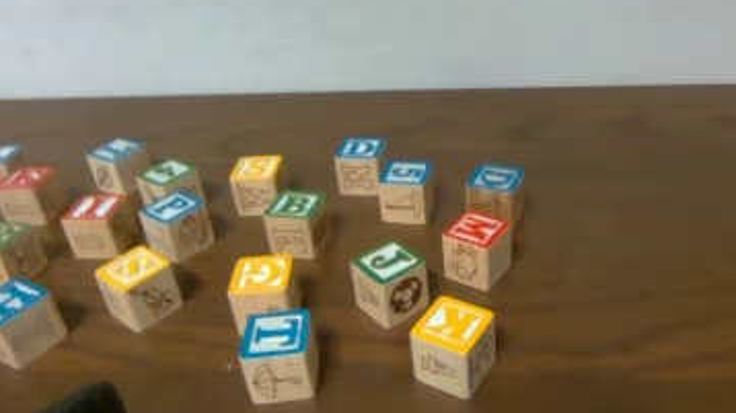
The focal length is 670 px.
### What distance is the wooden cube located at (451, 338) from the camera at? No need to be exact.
I'd estimate 30 centimetres.

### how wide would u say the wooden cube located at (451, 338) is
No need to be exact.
Probably around 4 centimetres.

